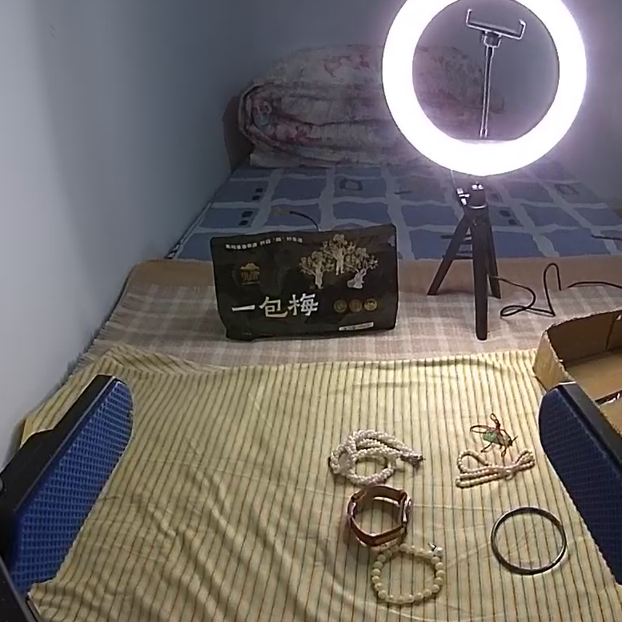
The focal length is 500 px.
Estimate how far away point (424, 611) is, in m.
0.310
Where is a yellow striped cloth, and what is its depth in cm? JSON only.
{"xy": [210, 584], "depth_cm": 33.3}
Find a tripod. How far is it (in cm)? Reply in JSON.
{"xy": [473, 226], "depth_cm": 64.5}
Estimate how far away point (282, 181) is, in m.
1.309
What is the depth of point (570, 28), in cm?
51.5
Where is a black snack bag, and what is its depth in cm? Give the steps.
Pixel: (278, 284)
Edges: (215, 288), (396, 275)
Size in pixels = √((396 - 215)² + (288 - 275)²) = 181 px
Real size ≈ 23.7 cm
Distance from the camera = focal length × real size / size in pixels = 500 × 23.7 / 181 = 65.5 cm
